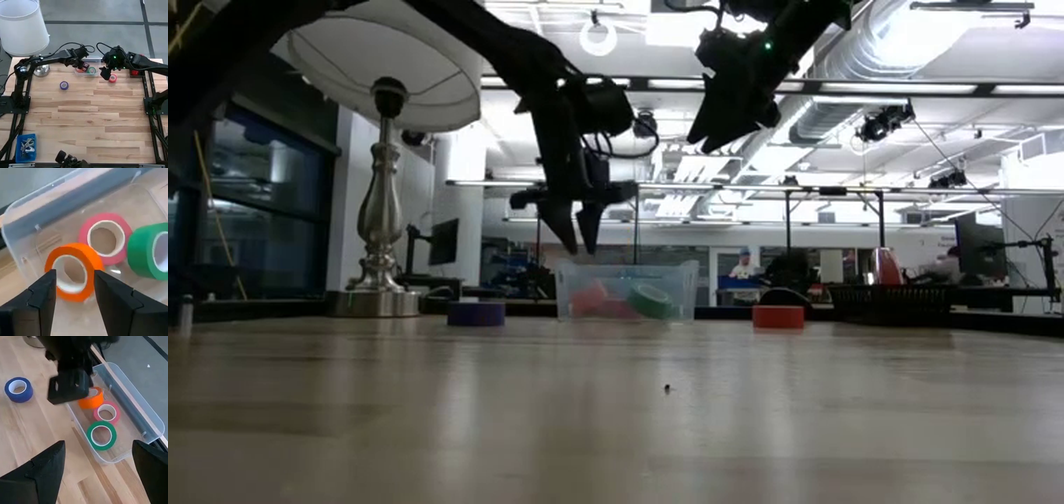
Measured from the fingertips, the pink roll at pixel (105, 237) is 0.097 m away.
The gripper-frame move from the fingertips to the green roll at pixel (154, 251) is 0.088 m right, 0.002 m up and 0.054 m forward.
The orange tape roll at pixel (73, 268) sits 0.073 m from the gripper's fingertips.
